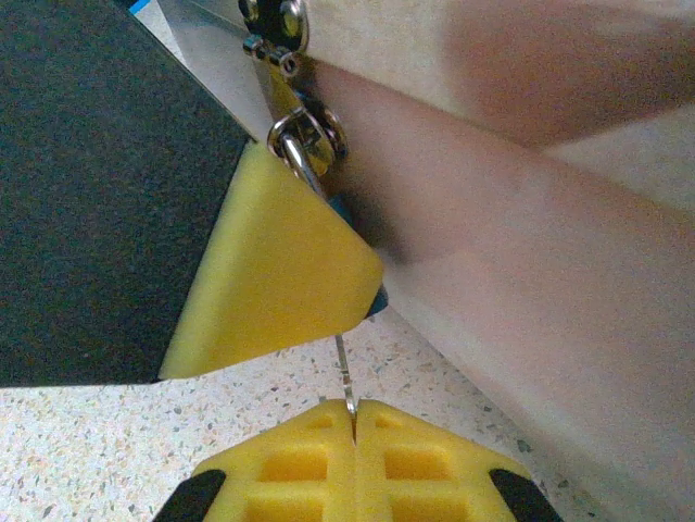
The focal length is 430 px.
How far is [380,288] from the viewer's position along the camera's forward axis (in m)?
0.08

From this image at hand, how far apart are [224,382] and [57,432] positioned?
0.10m

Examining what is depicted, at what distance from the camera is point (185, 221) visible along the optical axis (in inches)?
2.06

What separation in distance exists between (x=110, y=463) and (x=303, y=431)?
0.16 metres

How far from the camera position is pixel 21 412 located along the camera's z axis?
227 millimetres

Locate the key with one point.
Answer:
[343, 370]

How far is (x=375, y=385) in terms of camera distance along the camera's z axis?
0.16 metres

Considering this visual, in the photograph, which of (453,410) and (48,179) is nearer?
(48,179)

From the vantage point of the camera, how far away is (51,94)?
46 millimetres

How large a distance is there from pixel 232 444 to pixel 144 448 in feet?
0.15

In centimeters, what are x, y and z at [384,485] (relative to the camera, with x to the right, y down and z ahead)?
(0.5, 3.1, 6.0)

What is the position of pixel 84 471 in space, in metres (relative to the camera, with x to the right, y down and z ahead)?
(-0.119, 0.093, 0.189)

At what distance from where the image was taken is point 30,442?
21.3cm

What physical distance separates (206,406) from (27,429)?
0.12 m

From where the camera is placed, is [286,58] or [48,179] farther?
[286,58]

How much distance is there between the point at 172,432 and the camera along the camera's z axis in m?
0.18

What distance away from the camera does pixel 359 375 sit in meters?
0.16

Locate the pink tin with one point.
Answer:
[521,272]
